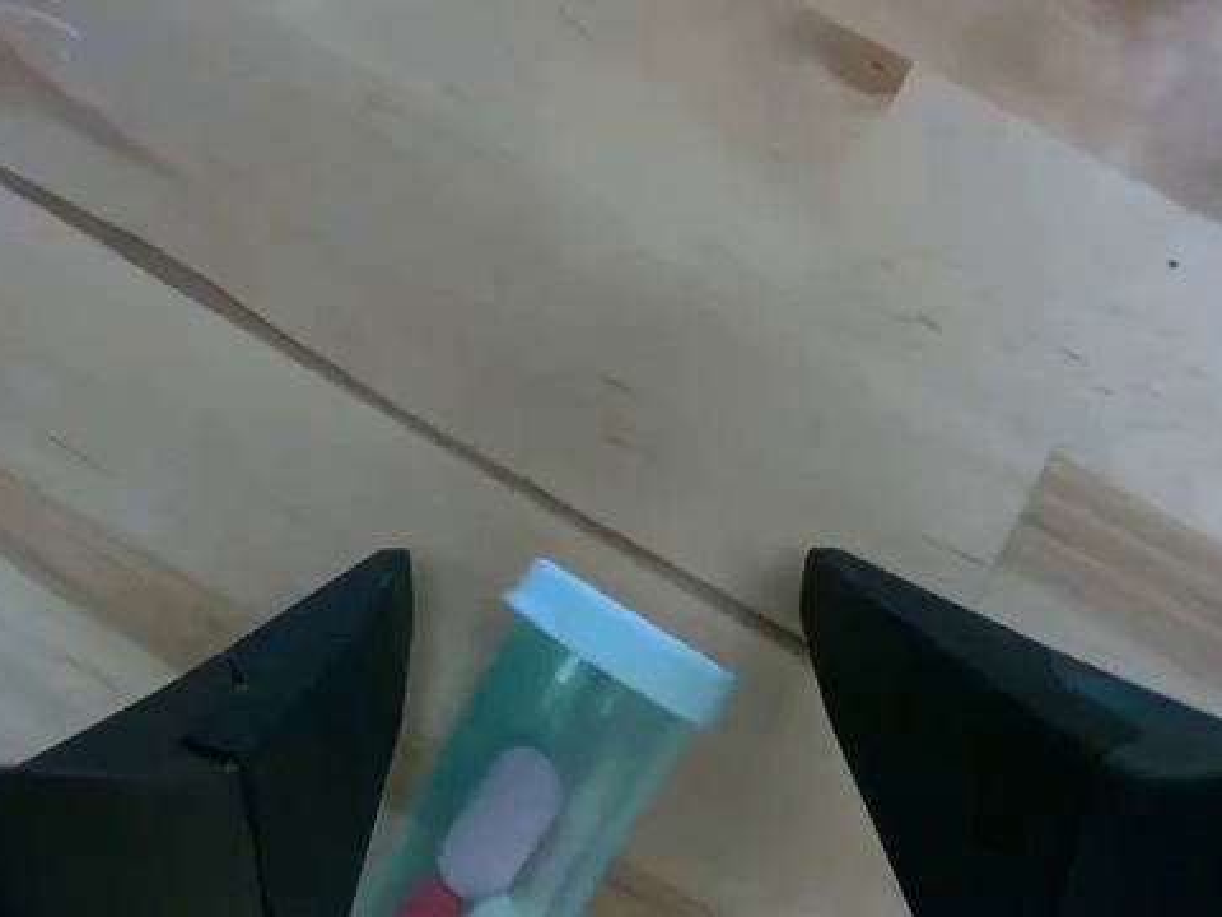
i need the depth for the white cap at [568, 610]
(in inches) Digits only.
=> 4.5
